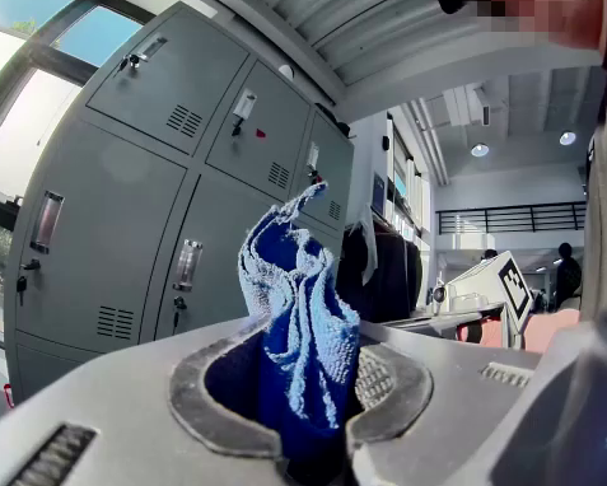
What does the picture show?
A wrist or gripper camera view of a crumpled blue cloth in front of grey metal lockers, in a bright room with large windows.
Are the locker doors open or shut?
The locker doors in view are shut.
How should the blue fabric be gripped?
Pinch it gently at its raised top edge and lift it straight up.
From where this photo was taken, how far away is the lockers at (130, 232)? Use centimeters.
around 28.6 cm
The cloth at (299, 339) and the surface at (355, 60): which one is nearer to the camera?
the cloth at (299, 339)
